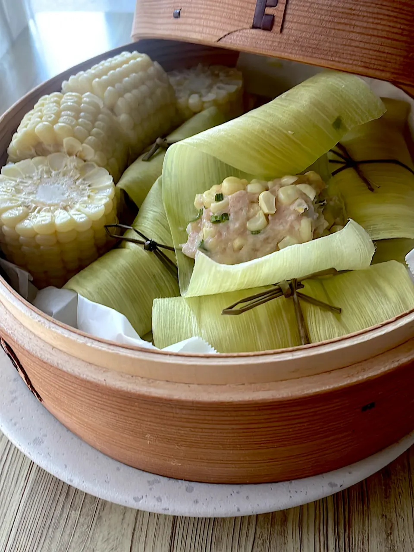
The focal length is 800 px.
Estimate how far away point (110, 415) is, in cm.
33.3
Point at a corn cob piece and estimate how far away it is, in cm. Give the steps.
Pixel: (71, 132)
Endpoints: (19, 125), (125, 139)
Size in pixels = sqrt((125 - 19)^2 + (139 - 125)^2) = 107 px
True size: about 5.3 cm
Depth = focal length * true size / size in pixels = 800 * 5.3 / 107 = 39.6 cm
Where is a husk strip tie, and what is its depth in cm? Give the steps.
Pixel: (286, 293)
Endpoints: (221, 311), (347, 270)
Size in pixels = sqrt((347 - 221)^2 + (311 - 270)^2) = 133 px
True size: about 5.6 cm
Depth = focal length * true size / size in pixels = 800 * 5.6 / 133 = 33.7 cm
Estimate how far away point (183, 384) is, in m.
0.310
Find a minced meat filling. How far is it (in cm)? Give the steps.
Pixel: (256, 217)
Endpoints: (182, 245), (318, 202)
Size in pixels = sqrt((318 - 182)^2 + (245 - 202)^2) = 143 px
True size: about 6.2 cm
Depth = focal length * true size / size in pixels = 800 * 6.2 / 143 = 34.7 cm
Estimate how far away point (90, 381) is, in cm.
31.7
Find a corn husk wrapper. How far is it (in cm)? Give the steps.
Pixel: (264, 158)
Endpoints: (173, 239), (360, 79)
Size in pixels = sqrt((360 - 173)^2 + (239 - 79)^2) = 246 px
True size: about 11.5 cm
Depth = focal length * true size / size in pixels = 800 * 11.5 / 246 = 37.4 cm
